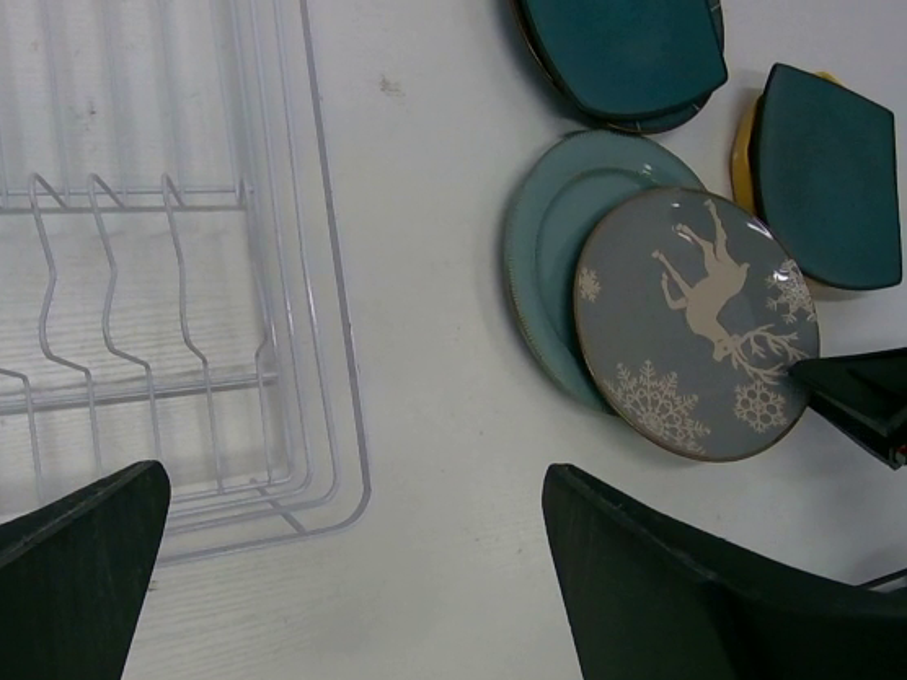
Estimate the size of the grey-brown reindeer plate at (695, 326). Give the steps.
Real size: about 21.1 cm
Edge pixels: (609, 216), (783, 434)
Apparent size = sqrt((783 - 609)^2 + (434 - 216)^2) = 279 px
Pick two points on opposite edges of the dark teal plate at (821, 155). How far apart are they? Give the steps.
Real size: about 17.8 cm
Edge pixels: (818, 76), (830, 285)
Apparent size = sqrt((830 - 818)^2 + (285 - 76)^2) = 209 px
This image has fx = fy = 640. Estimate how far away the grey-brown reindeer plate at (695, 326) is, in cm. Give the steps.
Distance from the camera = focal length * real size / apparent size = 640 * 21.1 / 279 = 48.4 cm
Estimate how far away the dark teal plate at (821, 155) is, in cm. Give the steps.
Distance from the camera = focal length * real size / apparent size = 640 * 17.8 / 209 = 54.5 cm
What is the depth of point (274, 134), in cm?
40.2
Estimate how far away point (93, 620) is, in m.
0.113
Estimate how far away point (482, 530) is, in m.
0.438
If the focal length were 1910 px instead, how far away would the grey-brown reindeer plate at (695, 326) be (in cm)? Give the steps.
Distance from the camera = focal length * real size / apparent size = 1910 * 21.1 / 279 = 144.4 cm
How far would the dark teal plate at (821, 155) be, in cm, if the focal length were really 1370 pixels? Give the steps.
Distance from the camera = focal length * real size / apparent size = 1370 * 17.8 / 209 = 116.7 cm
